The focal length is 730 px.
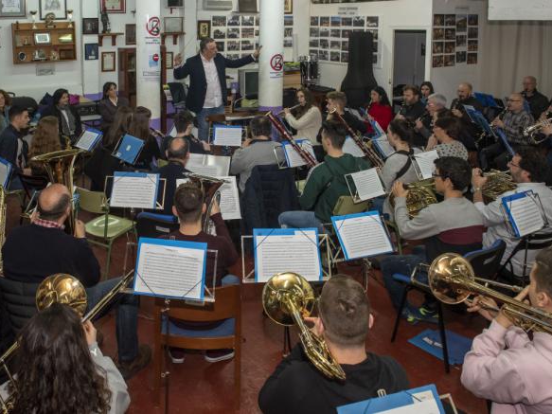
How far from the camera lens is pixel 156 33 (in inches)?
424

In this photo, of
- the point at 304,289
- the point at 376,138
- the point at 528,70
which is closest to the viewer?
the point at 304,289

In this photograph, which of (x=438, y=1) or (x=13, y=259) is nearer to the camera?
(x=13, y=259)

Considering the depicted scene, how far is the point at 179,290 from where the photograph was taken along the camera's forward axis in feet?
13.1

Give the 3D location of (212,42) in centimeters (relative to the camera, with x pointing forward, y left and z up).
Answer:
(1036, 91, 235)

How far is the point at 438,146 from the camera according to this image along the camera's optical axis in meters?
7.63

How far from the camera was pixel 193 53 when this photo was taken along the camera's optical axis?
12887 millimetres

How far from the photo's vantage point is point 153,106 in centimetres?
1107

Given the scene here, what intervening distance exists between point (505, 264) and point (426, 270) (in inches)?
26.3

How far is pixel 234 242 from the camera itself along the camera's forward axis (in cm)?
738

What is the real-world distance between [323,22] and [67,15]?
15.9ft

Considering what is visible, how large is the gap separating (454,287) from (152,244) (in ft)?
5.43

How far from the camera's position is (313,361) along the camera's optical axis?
2.76 meters

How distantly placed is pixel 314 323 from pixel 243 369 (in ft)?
6.68

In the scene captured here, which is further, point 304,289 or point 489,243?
point 489,243

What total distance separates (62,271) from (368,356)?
211 cm

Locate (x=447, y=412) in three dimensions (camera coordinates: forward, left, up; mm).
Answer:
(2758, -643, -772)

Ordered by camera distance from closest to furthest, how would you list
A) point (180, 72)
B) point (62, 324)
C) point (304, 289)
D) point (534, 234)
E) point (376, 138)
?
point (62, 324) → point (304, 289) → point (534, 234) → point (376, 138) → point (180, 72)

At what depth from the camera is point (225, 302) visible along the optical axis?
13.9 ft

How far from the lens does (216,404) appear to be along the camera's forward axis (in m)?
4.66

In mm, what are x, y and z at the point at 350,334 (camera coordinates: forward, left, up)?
(2807, -287, -491)

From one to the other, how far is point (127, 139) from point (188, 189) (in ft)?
10.1

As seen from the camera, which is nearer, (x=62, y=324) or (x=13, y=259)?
(x=62, y=324)
